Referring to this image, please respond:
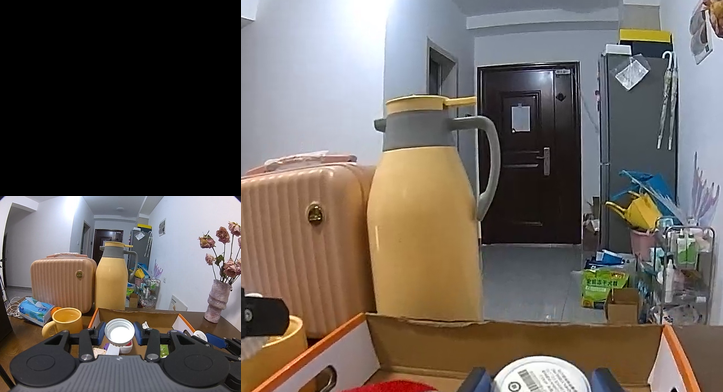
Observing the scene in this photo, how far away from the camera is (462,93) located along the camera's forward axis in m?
4.476

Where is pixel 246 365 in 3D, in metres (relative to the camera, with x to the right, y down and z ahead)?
(-0.240, 0.151, 0.341)

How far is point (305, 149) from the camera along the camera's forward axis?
2.987m

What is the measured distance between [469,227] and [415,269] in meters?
0.083

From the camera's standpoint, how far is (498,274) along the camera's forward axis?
3787mm

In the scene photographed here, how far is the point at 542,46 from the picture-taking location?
463.8 cm

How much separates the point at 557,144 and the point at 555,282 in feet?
6.040

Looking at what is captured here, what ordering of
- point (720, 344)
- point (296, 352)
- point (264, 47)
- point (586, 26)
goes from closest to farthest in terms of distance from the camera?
point (296, 352), point (720, 344), point (264, 47), point (586, 26)

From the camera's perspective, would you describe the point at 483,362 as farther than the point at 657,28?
No

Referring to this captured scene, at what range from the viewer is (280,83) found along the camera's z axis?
301.5 cm

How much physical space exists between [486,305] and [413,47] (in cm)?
213.5

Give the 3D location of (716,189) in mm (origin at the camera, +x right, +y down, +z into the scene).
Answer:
(1129, -73, 1816)

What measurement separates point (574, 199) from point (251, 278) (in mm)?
4331

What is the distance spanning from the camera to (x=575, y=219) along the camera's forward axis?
4.646 meters

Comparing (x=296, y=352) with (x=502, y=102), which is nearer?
(x=296, y=352)

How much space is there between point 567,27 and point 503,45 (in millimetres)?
778

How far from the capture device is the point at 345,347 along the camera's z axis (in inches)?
15.53

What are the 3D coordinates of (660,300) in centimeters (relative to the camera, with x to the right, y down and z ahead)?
(90.8, 51.8, 194.5)

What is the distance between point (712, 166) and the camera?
1880 millimetres

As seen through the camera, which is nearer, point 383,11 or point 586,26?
point 383,11

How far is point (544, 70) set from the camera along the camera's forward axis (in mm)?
4678

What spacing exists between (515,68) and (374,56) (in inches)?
91.31

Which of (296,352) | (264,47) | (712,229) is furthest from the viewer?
(264,47)
